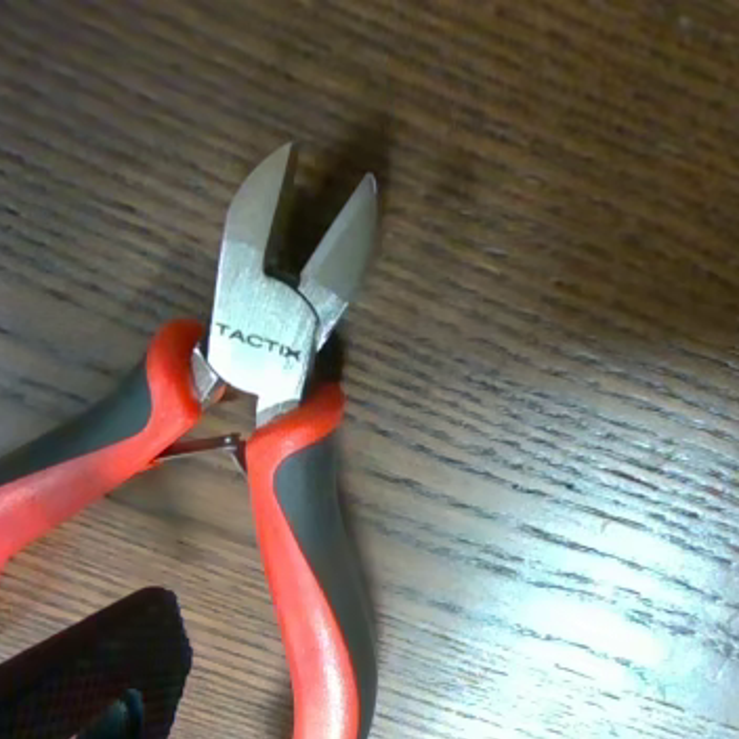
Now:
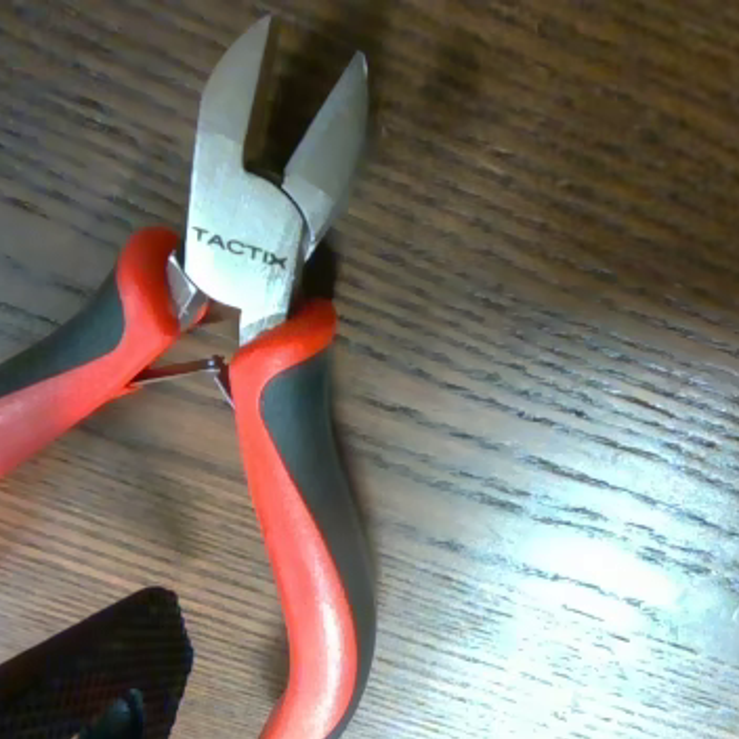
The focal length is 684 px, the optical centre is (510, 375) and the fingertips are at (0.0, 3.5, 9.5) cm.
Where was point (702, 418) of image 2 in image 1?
[684, 491]
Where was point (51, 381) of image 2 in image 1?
[81, 458]
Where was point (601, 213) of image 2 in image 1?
[587, 306]
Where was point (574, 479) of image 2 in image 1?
[565, 546]
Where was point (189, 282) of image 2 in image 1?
[212, 371]
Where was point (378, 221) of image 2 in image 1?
[384, 312]
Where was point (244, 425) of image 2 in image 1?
[258, 499]
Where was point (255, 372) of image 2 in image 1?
[269, 453]
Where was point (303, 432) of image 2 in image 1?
[312, 506]
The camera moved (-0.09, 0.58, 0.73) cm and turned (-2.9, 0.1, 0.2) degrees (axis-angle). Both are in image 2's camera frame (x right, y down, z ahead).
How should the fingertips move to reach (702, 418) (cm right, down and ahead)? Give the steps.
Same point in image 1: (684, 491)
Lens distortion: small
With the camera's turn undone = (684, 491) rotated by (2.9, -0.1, -0.2) degrees = (682, 455)
Parallax in y = 455 − 418 = 37 px
Pixels from centre = 455 − 375 = 80 px
Depth = (focal length × move down − pixels from centre × move ahead) / parallax = (684 × 0.58 − 80 × 0.73) / 37 = (396.72 − 58.4) / 37 = 338.32 / 37 = 9.1 cm
Right of the camera = (x − centre x) × depth / focal length = (702 − 510) × 9.1 / 684 = 2.6 cm
Down from the camera = (y − centre y) × depth / focal length = (418 − 375) × 9.1 / 684 = 0.6 cm
Offset = (right, down, depth) − fingertips = (2.6, 0.6, 9.1) − (0.0, 3.5, 9.5) = (2.6, -2.9, -0.4) cm
Between the fingers? no
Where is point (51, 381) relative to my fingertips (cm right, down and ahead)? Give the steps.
Same point in image 1: (81, 458)
Lens distortion: small
With the camera's turn undone = (81, 458) rotated by (2.9, -0.1, -0.2) degrees = (82, 425)
Parallax in y = 425 − 381 = 44 px
Pixels from centre = 425 − 375 = 50 px
Depth = (focal length × move down − pixels from centre × move ahead) / parallax = (684 × 0.58 − 50 × 0.73) / 44 = (396.72 − 36.5) / 44 = 360.22 / 44 = 8.2 cm
Right of the camera = (x − centre x) × depth / focal length = (51 − 510) × 8.2 / 684 = -5.5 cm
Down from the camera = (y − centre y) × depth / focal length = (381 − 375) × 8.2 / 684 = 0.1 cm
Offset = (right, down, depth) − fingertips = (-5.5, 0.1, 8.2) − (0.0, 3.5, 9.5) = (-5.5, -3.4, -1.3) cm
Between the fingers? no
